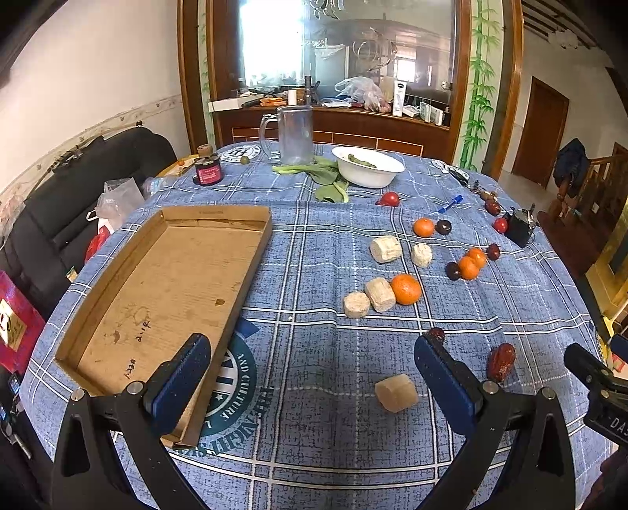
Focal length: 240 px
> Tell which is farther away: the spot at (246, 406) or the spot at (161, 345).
the spot at (161, 345)
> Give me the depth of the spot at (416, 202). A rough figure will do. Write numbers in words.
sixteen inches
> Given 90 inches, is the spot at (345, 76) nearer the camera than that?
yep
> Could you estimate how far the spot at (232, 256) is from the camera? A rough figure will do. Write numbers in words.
twelve inches
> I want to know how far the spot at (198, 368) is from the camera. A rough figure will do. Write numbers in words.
three inches
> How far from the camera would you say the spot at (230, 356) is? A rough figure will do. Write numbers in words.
eight inches
